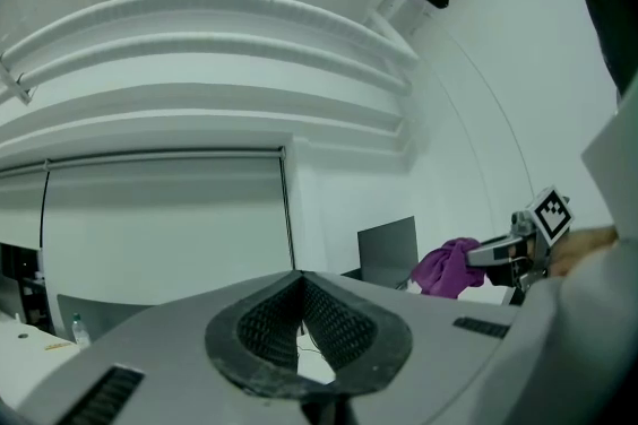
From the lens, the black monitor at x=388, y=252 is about 0.744 m away.
